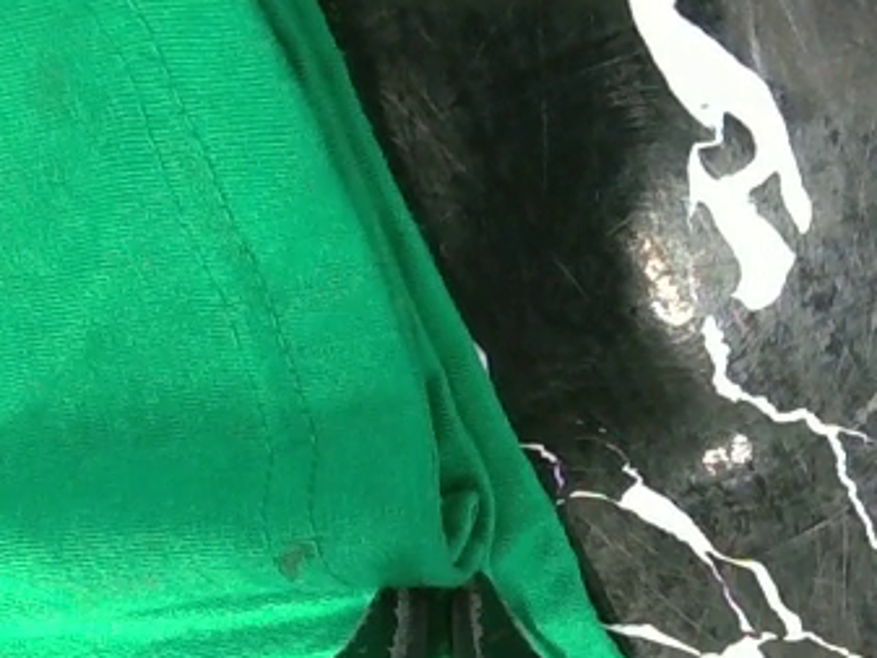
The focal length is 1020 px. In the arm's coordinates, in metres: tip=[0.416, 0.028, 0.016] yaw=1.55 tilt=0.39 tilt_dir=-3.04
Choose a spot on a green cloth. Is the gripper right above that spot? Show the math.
Green cloth: at (50, 386)
Spot straight below the gripper: (438, 596)
Gap right in the picture: about -0.053 m
Gap up in the picture: about 0.032 m
Picture right, in the arm's axes = (cos(yaw), sin(yaw)) = (cos(1.55), sin(1.55)) = (0.021, 1.000)
Picture up, in the arm's axes = (-sin(yaw), cos(yaw)) = (-1.000, 0.021)
Move = gap right * picture right + gap up * picture up = -0.053 * (0.021, 1.000) + 0.032 * (-1.000, 0.021) = (-0.033, -0.052) m
New position = tip + move = (0.416, 0.028) + (-0.033, -0.052) = (0.383, -0.024) m
Length of the move = sqrt((-0.033)^2 + (-0.052)^2) = 0.062 m
Lined up (within 0.02 m)? 0.062 >= 0.02, so no
